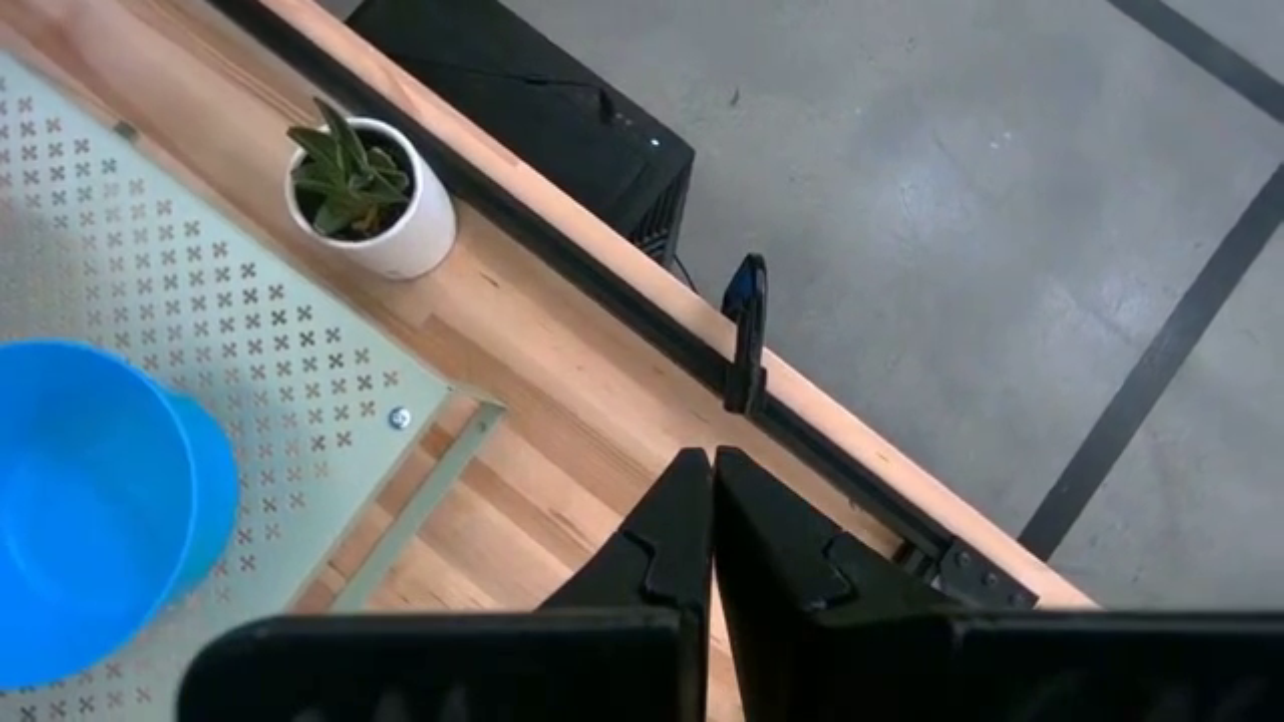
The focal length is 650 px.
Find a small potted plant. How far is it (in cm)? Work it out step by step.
Position in the image: (368, 199)
Edge pixels: (335, 249), (400, 135)
Span in pixels = √((400 − 335)² + (249 − 135)²) = 131 px
Actual span ≈ 7.2 cm
Distance from the camera = focal length × actual span / span in pixels = 650 × 7.2 / 131 = 35.7 cm
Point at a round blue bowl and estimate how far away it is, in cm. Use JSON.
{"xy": [117, 468], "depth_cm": 27.0}
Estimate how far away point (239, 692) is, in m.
0.036
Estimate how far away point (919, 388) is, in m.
1.265
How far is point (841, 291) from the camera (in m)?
1.283
